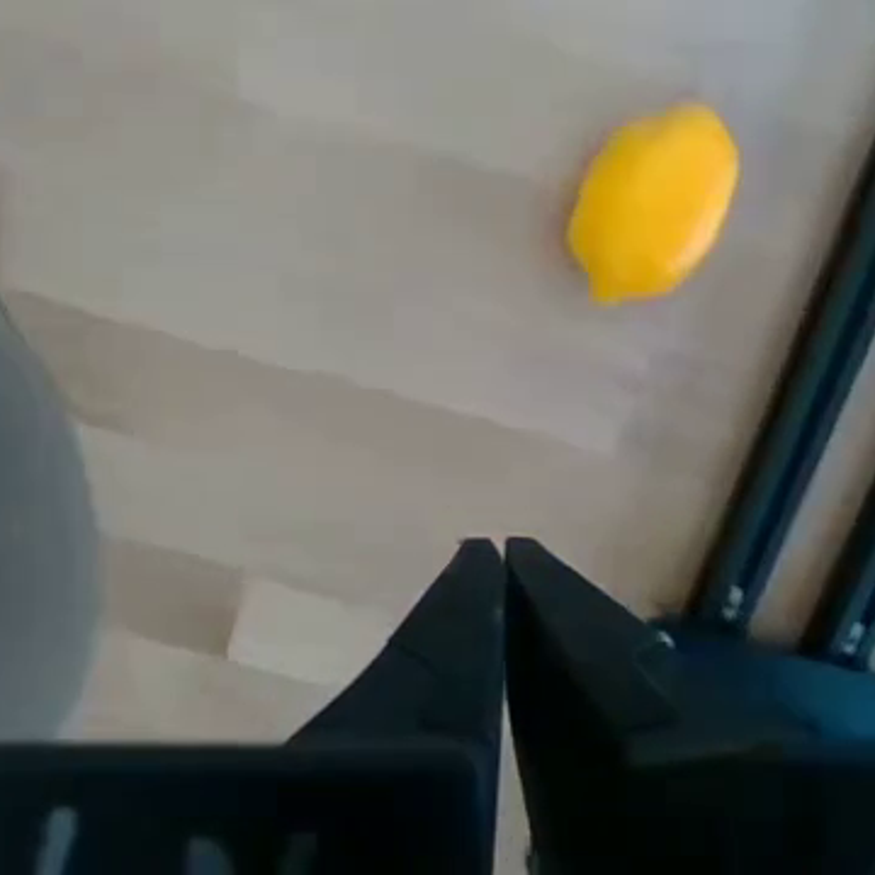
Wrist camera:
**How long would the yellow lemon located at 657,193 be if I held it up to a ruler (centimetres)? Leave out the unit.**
7.3

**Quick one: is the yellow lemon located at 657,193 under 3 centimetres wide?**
No

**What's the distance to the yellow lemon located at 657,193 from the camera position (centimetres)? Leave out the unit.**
26.5

